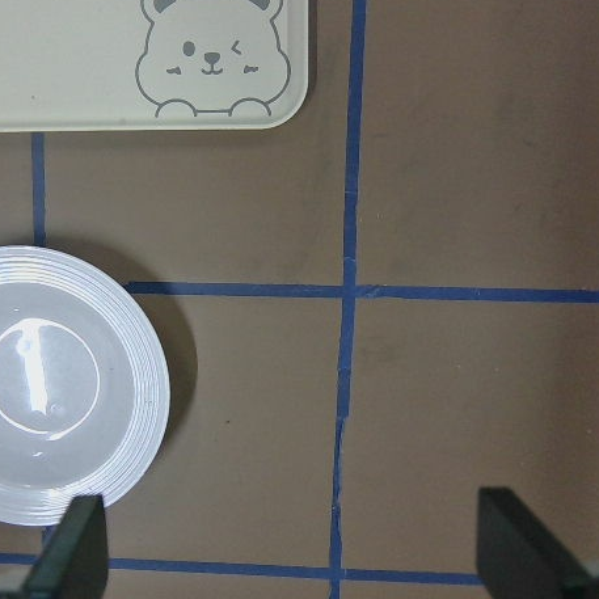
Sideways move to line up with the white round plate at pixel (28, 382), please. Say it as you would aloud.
nineteen centimetres to the left
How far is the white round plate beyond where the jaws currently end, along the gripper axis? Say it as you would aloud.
thirty-three centimetres
